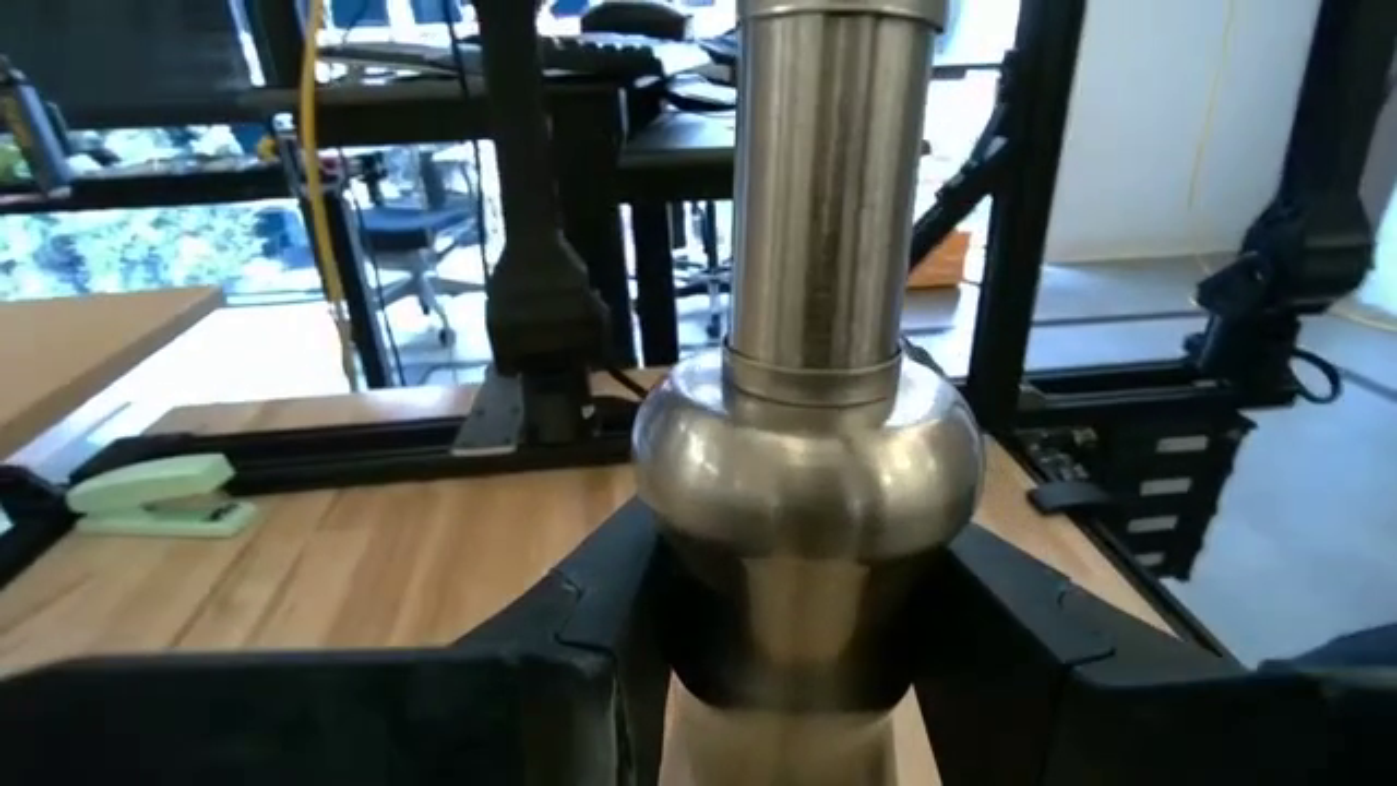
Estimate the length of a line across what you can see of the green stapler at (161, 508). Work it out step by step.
Real span ≈ 5.7 cm
Opposite edges: (161, 459), (161, 536)
Span in the image = 536 - 459 = 77 px
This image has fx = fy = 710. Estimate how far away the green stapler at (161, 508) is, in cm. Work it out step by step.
Distance = focal length × real span / span in the image = 710 × 5.7 / 77 = 52.6 cm
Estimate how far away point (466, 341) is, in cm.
252.0
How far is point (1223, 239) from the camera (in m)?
2.99
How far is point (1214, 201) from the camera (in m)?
2.93
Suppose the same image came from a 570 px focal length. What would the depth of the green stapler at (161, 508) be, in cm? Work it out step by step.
Distance = focal length × real span / span in the image = 570 × 5.7 / 77 = 42.2 cm
